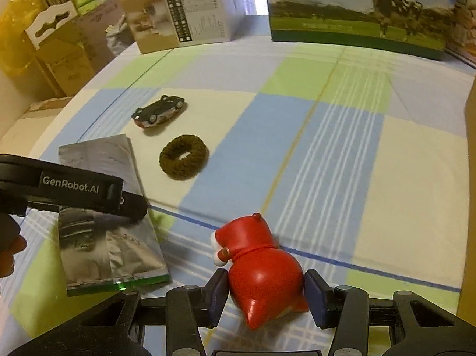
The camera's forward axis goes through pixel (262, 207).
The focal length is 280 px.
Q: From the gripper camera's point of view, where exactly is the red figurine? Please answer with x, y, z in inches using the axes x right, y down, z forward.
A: 0.0, 1.2, 4.8
